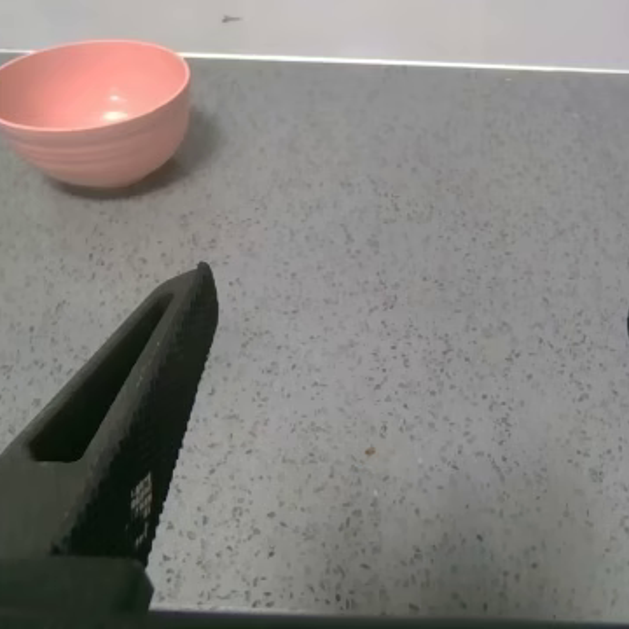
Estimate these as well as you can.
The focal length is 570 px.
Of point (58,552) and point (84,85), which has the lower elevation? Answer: Point (84,85).
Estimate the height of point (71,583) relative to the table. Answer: 19.4 cm.
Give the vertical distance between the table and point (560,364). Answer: 0.0 cm.
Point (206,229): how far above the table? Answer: 0.0 cm.
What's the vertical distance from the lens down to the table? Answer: 25.8 cm.
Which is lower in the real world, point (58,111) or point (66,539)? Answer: Point (58,111).
